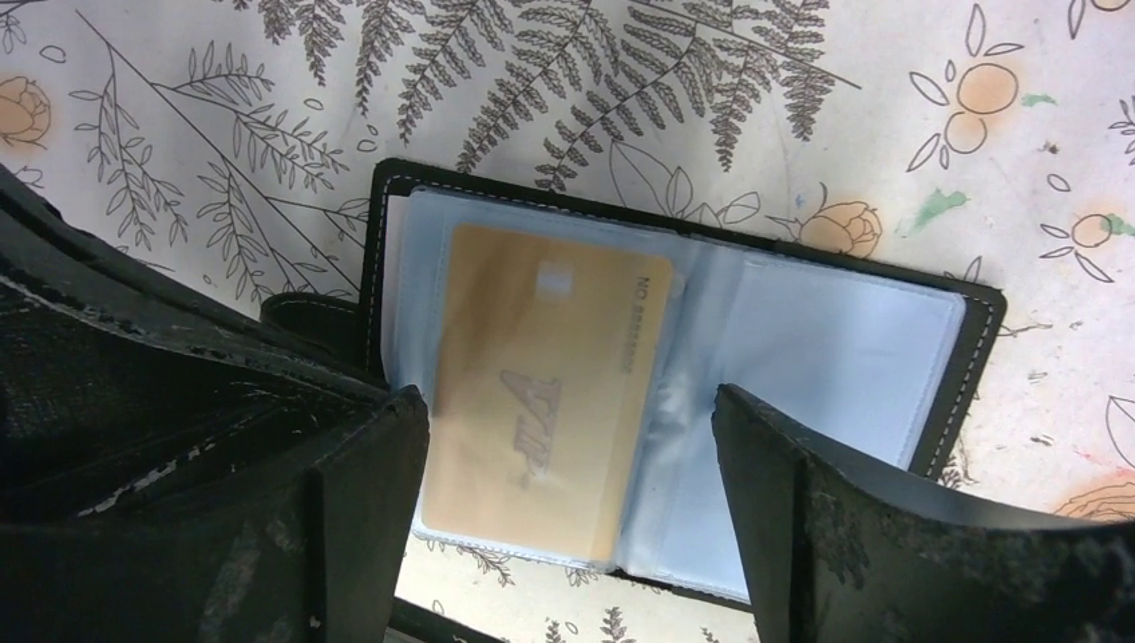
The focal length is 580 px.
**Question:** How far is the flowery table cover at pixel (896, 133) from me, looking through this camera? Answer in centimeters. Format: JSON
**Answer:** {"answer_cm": 13.5}

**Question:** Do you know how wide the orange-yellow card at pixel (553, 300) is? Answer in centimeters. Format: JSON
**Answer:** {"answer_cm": 5.4}

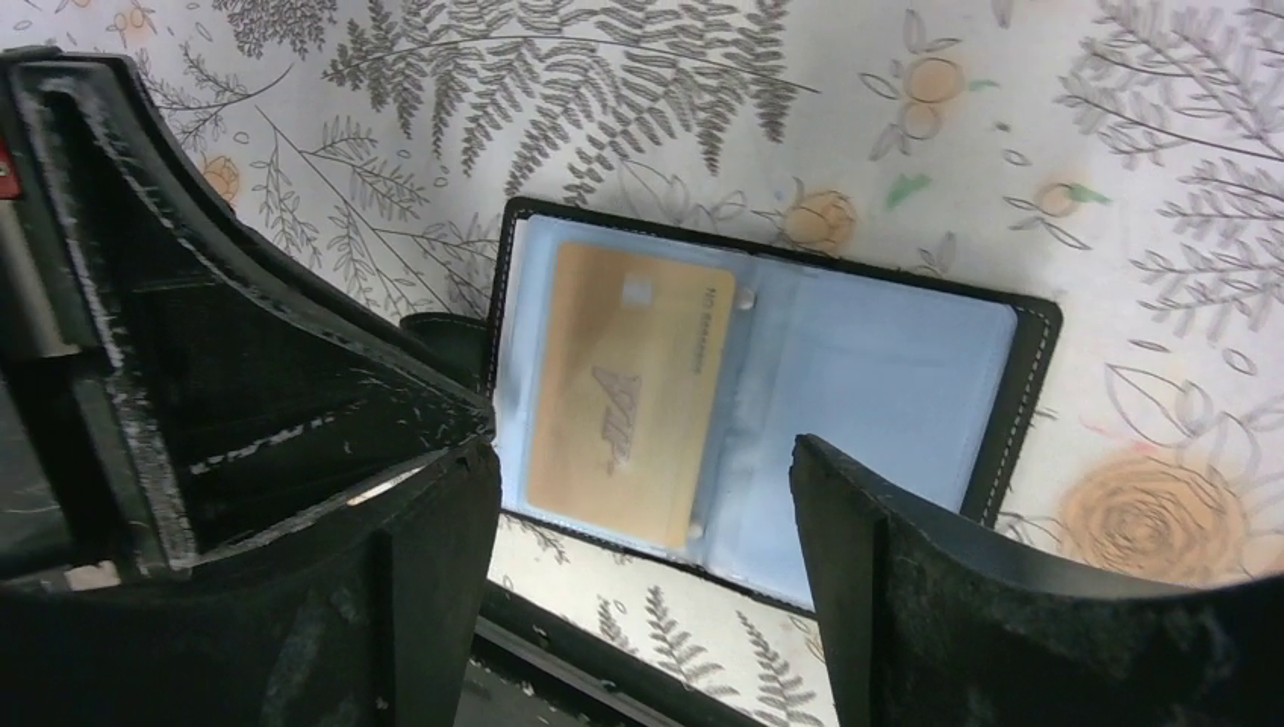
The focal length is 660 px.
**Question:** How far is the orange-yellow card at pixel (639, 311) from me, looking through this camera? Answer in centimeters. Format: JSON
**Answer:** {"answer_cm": 19.0}

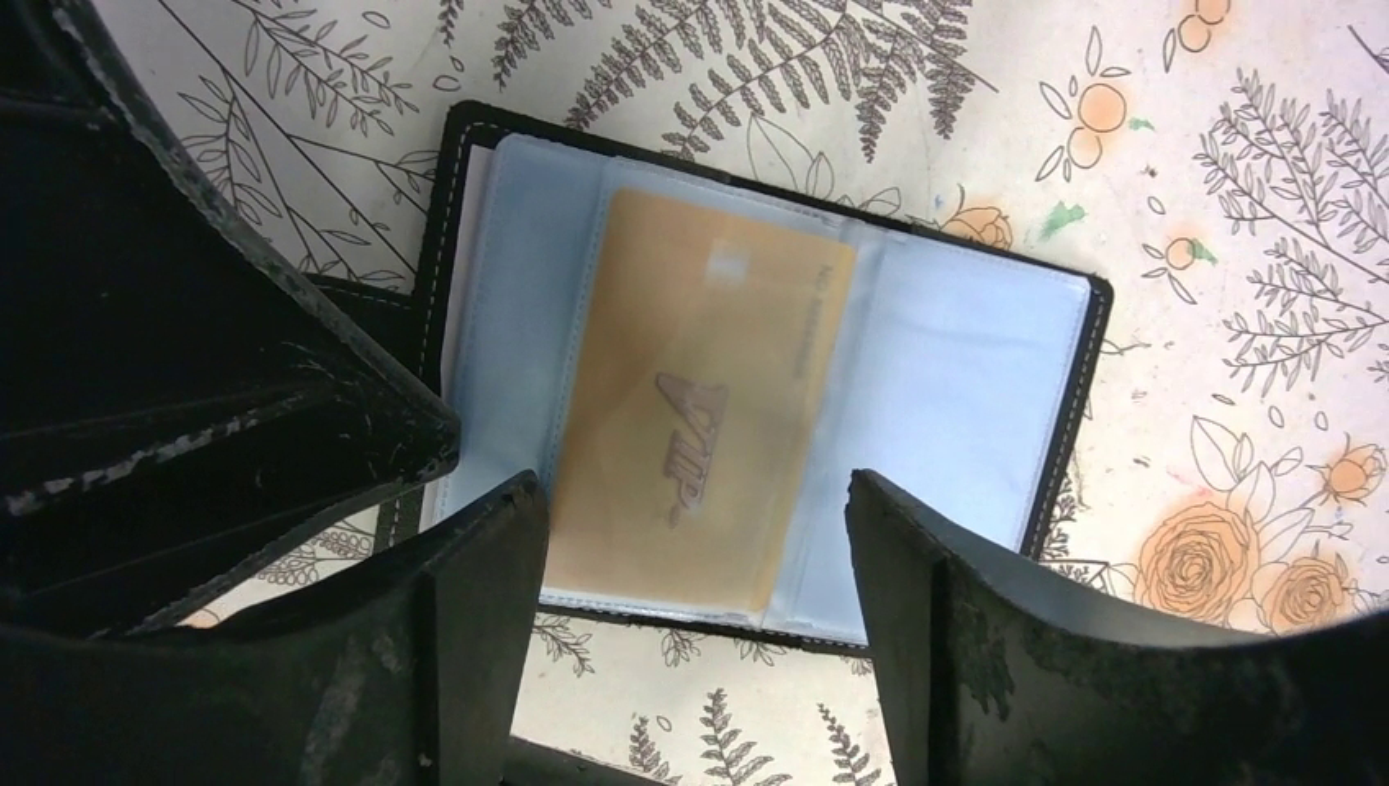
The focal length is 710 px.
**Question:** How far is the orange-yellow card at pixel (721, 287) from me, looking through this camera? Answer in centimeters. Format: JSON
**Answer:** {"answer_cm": 14.9}

